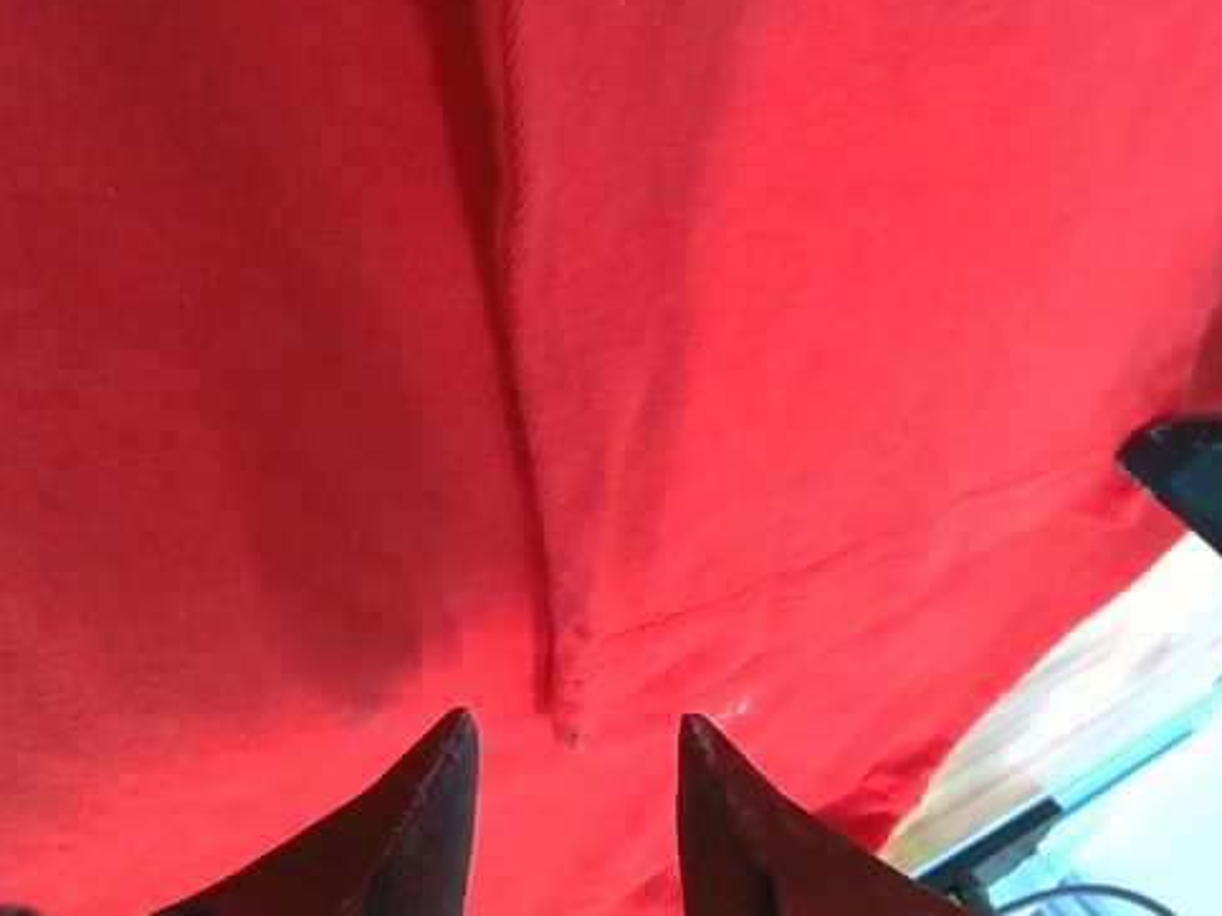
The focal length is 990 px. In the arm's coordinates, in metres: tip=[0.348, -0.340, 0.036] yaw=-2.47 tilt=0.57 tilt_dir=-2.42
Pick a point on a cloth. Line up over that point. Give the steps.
Cloth: at (137, 365)
Where the gripper would land: (507, 647)
Gap right in the picture ≈ -0.038 m
Gap up in the picture ≈ 0.069 m
Picture right, in the arm's axes = (cos(yaw), sin(yaw)) = (cos(-2.47), sin(-2.47)) = (-0.783, -0.622)
Picture up, in the arm's axes = (-sin(yaw), cos(yaw)) = (0.622, -0.783)
Move = gap right × picture right + gap up × picture up = -0.038 × (-0.783, -0.622) + 0.069 × (0.622, -0.783) = (0.073, -0.030) m
New position = tip + move = (0.348, -0.340) + (0.073, -0.030) = (0.421, -0.370) m
Length of the move = √(0.073² + (-0.030)²) = 0.079 m
Already lined up (within 0.02 m)? 0.079 ≥ 0.02, so no
